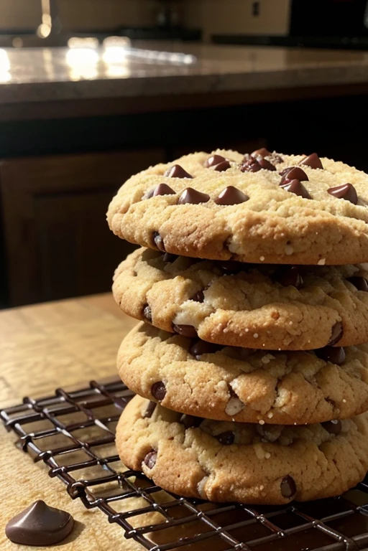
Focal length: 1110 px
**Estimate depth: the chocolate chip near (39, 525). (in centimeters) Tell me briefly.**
The distance from the camera to the chocolate chip near (39, 525) is 29 centimeters.

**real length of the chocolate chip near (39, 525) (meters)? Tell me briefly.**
The span of the chocolate chip near (39, 525) along its longest direction is 0.02 meters.

